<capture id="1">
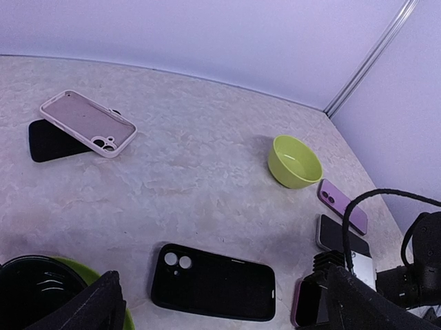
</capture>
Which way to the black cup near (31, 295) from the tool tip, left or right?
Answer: Left
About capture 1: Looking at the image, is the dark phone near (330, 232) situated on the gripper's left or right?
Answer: Right
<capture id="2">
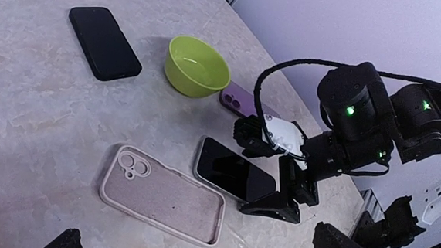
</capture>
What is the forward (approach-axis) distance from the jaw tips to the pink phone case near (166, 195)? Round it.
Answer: Approximately 7 inches
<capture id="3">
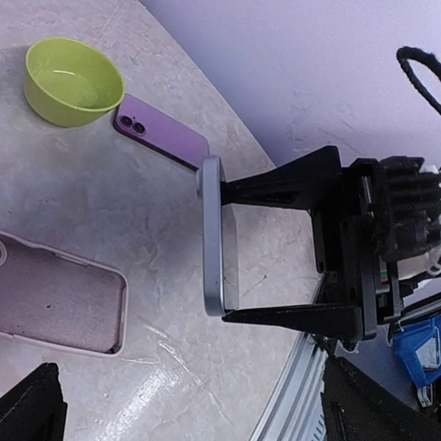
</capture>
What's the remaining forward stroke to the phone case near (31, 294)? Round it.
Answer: Approximately 5 inches
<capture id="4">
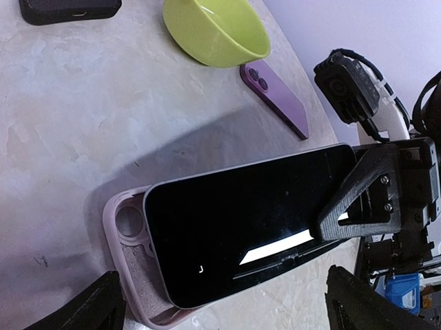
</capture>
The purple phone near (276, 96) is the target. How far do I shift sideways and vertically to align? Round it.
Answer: Right by 3 inches, then up by 1 inch
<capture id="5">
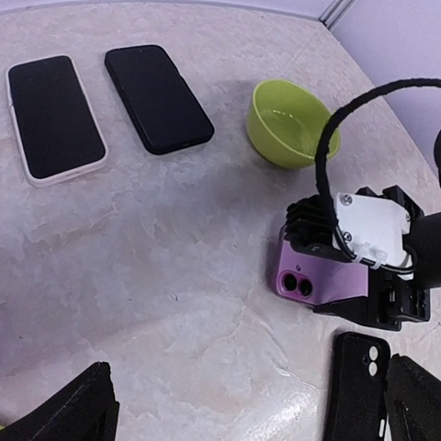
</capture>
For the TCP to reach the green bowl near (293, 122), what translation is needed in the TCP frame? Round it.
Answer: Right by 2 inches, then up by 1 inch, then forward by 13 inches
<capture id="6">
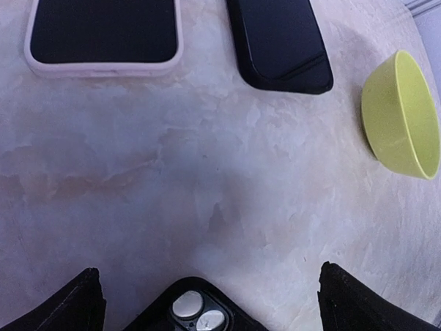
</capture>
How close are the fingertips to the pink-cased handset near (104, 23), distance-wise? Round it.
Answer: Approximately 5 inches
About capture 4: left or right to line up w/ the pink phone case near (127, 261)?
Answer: Left
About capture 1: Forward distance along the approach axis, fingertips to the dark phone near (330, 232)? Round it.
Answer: Approximately 9 inches
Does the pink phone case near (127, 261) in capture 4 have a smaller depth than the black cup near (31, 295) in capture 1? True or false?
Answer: True
